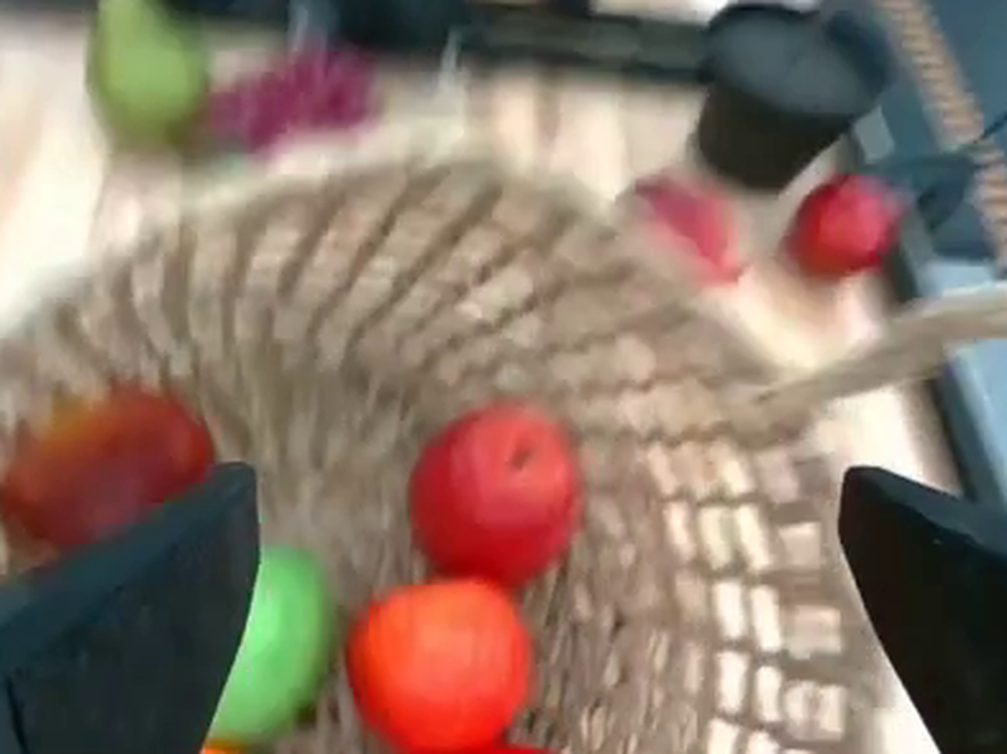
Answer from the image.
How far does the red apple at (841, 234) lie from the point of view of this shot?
0.533 meters.
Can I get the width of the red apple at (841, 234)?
0.065 meters.
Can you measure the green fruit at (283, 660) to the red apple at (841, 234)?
0.426 meters.
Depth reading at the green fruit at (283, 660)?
0.299 meters.
